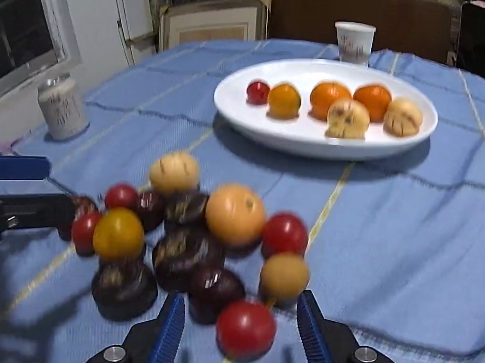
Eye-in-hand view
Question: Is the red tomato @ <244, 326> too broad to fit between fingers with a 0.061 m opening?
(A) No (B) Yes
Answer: (A)

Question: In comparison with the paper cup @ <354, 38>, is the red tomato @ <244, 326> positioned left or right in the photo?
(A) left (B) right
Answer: (A)

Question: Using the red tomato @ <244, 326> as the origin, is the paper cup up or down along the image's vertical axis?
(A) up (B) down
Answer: (A)

